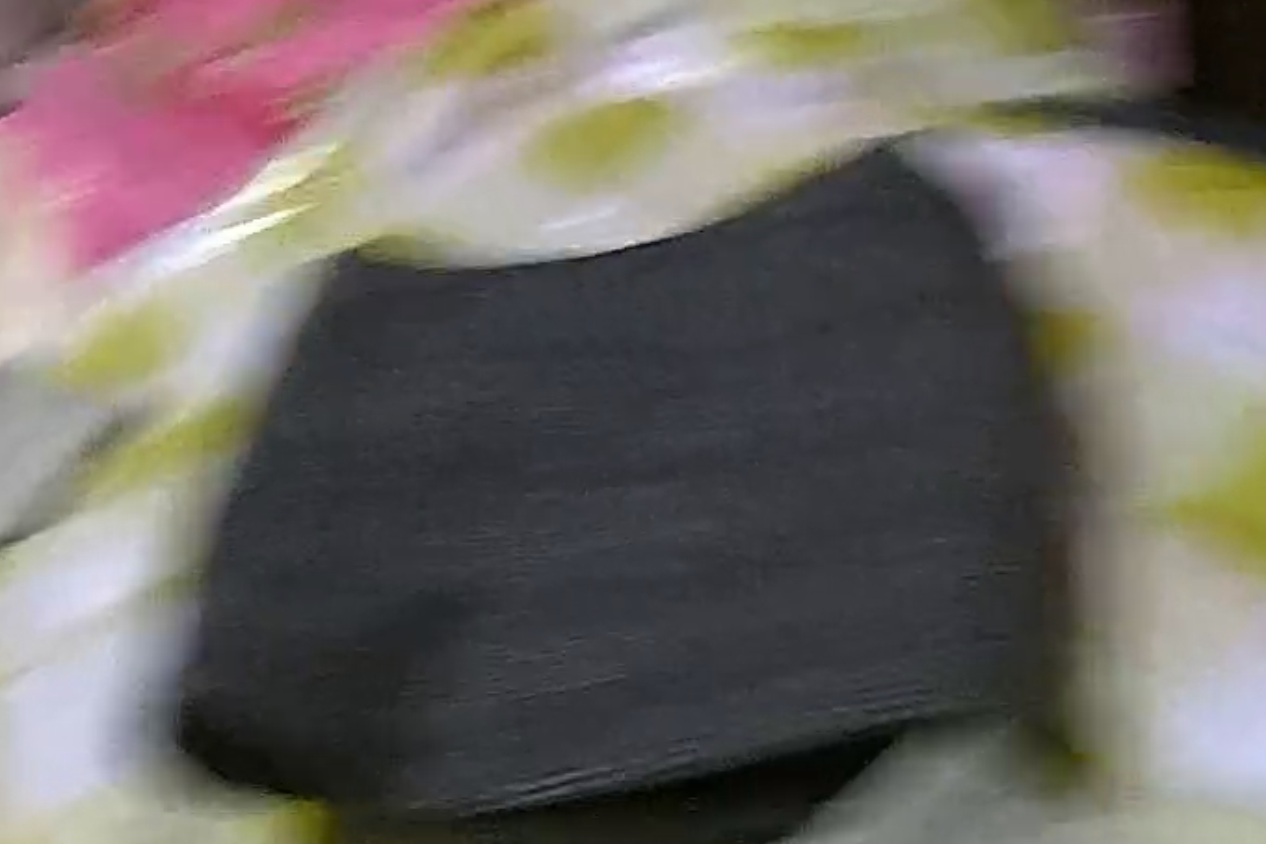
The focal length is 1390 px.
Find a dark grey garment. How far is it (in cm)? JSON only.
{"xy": [633, 545], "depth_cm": 32.1}
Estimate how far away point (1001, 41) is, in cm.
56.0
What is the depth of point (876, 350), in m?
0.340
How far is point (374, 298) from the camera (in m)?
0.390
